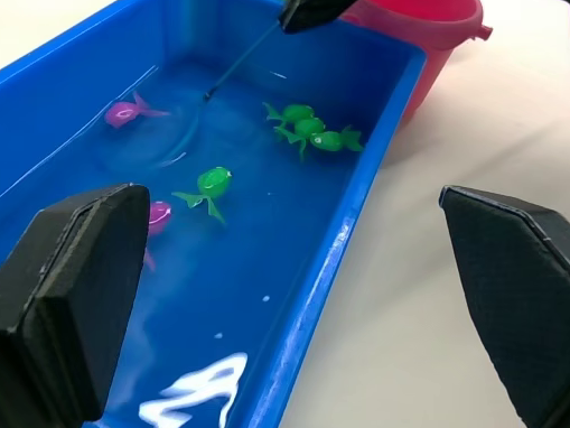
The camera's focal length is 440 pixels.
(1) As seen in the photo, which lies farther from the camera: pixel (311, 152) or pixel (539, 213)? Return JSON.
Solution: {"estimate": "pixel (311, 152)"}
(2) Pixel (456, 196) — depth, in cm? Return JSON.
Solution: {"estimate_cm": 9}
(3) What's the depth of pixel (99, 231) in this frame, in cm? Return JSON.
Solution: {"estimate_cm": 7}
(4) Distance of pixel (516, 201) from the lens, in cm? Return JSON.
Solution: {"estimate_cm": 8}
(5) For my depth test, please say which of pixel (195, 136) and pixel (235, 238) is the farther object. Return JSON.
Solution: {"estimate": "pixel (195, 136)"}
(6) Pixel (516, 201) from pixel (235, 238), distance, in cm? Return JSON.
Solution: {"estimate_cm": 15}
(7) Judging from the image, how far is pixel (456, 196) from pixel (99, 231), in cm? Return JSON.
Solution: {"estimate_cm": 7}
